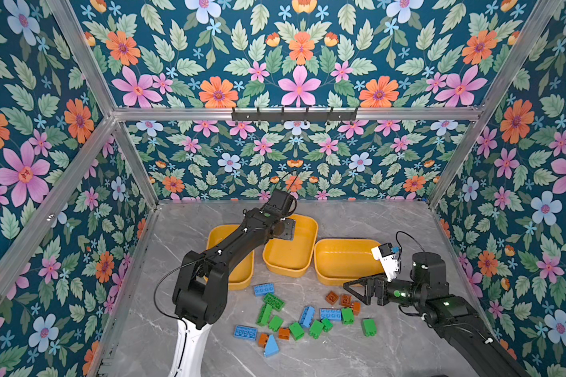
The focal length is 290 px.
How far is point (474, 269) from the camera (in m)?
1.022
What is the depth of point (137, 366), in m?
0.822
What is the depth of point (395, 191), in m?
1.229
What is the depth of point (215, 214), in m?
1.191
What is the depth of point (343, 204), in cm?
121.7
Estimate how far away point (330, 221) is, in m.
1.160
